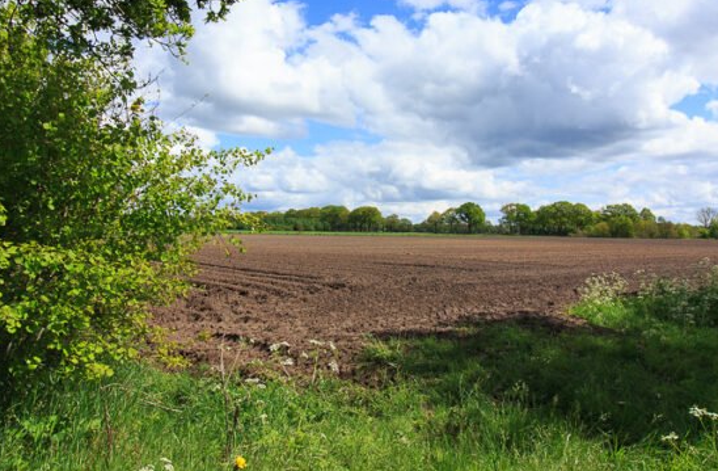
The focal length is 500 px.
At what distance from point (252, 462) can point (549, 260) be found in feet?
101

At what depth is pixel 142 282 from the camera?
14.4 ft

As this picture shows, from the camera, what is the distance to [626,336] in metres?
8.68

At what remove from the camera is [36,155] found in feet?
12.8

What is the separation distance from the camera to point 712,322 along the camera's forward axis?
31.1 feet

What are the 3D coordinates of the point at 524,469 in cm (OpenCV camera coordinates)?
(123, 171, 377)

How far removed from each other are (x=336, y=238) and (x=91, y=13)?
7149cm

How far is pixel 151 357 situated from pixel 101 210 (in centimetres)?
374

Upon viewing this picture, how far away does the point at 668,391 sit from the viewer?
19.6 feet

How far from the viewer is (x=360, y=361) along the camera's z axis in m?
7.80

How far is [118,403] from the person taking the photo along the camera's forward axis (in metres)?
4.97

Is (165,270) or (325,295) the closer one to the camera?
(165,270)

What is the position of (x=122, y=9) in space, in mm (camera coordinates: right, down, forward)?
(-2952, -2834, 6132)

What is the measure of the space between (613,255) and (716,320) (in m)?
31.9

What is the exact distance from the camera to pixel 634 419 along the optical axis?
538 centimetres

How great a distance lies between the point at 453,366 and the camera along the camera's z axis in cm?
726

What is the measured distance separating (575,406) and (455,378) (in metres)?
1.63

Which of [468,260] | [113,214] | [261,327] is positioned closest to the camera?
[113,214]

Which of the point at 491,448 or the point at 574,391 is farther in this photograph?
the point at 574,391

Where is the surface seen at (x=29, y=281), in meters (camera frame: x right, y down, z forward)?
(-2.50, 0.34, 3.92)

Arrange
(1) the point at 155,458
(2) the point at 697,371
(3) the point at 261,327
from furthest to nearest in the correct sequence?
(3) the point at 261,327 > (2) the point at 697,371 > (1) the point at 155,458

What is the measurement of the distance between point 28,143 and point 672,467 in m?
5.73

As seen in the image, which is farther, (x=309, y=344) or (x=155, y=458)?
(x=309, y=344)
